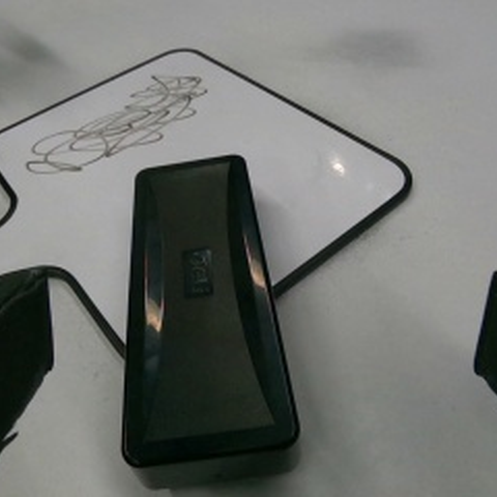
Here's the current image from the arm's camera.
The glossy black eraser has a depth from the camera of 14.8 cm.
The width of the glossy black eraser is 4.9 cm.
